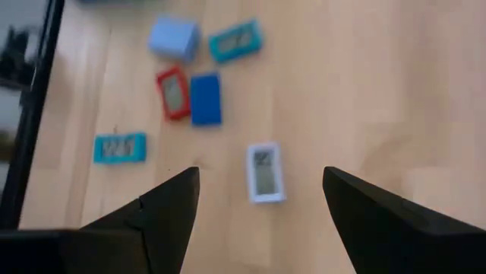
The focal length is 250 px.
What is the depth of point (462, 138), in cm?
25.4
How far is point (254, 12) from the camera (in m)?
0.324
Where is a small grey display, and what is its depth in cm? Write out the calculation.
Position in the image: (172, 92)
Edges: (168, 77), (177, 110)
Span in pixels = √((177 − 168)² + (110 − 77)²) = 34 px
Actual span ≈ 4.5 cm
Distance from the camera = focal length × actual span / span in pixels = 250 × 4.5 / 34 = 33.1 cm
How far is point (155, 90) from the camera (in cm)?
32.6
